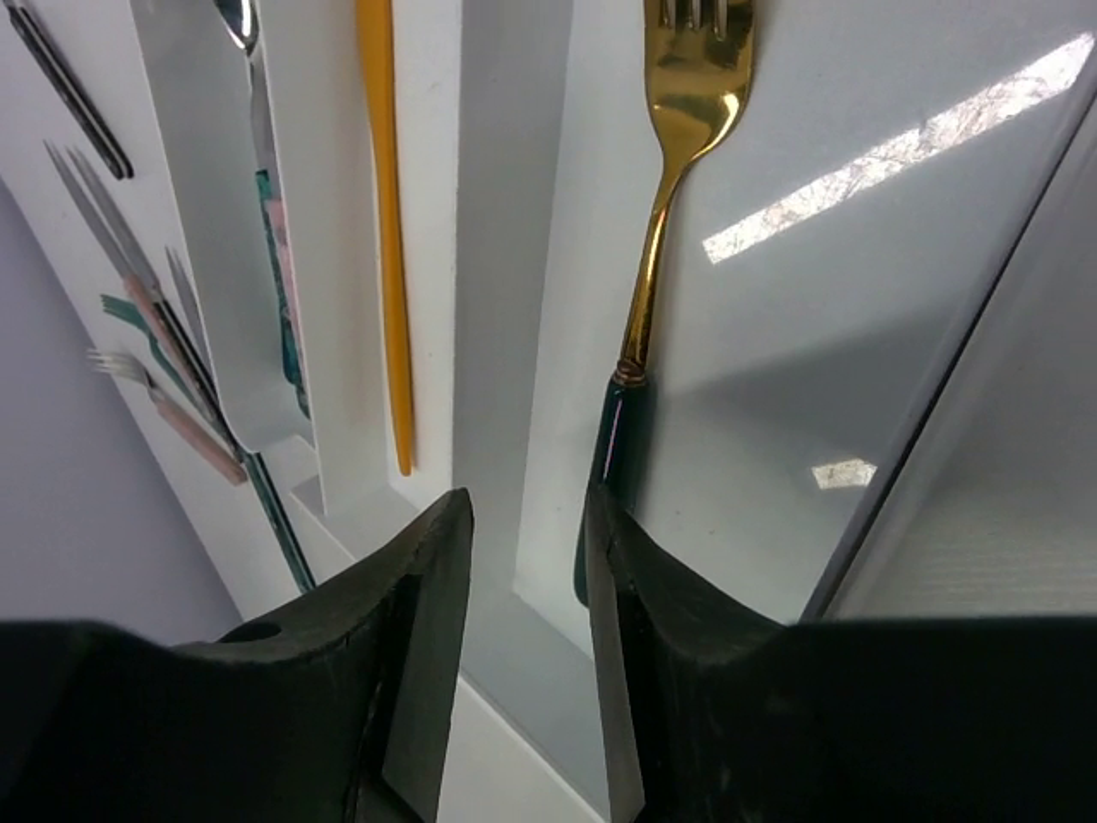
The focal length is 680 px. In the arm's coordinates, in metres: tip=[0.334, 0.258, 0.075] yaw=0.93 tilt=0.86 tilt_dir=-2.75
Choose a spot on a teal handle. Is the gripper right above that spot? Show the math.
Teal handle: at (619, 462)
Spot straight below the gripper: (635, 442)
Gap right in the picture ≈ -0.005 m
Gap up in the picture ≈ -0.007 m
Picture right, in the arm's axes = (cos(yaw), sin(yaw)) = (cos(0.93), sin(0.93)) = (0.598, 0.802)
Picture up, in the arm's axes = (-sin(yaw), cos(yaw)) = (-0.802, 0.598)
Move = gap right × picture right + gap up × picture up = -0.005 × (0.598, 0.802) + (-0.007) × (-0.802, 0.598) = (0.003, -0.008) m
Goal = tip + move = (0.334, 0.258) + (0.003, -0.008) = (0.337, 0.250) m
Length of the move = √(0.003² + (-0.008)²) = 0.009 m
Lined up (within 0.02 m)? 0.009 < 0.02, so yes
